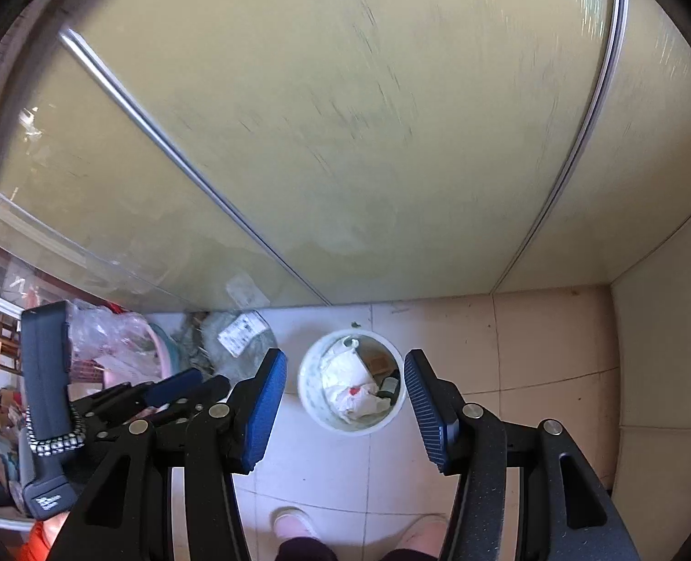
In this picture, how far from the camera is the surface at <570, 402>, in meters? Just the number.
0.422
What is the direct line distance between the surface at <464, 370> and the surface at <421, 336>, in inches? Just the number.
4.6
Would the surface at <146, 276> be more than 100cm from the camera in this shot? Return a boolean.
false
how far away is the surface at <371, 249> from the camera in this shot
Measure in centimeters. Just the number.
30.8
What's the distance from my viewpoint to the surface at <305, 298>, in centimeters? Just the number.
50.5
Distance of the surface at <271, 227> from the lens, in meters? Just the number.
0.264
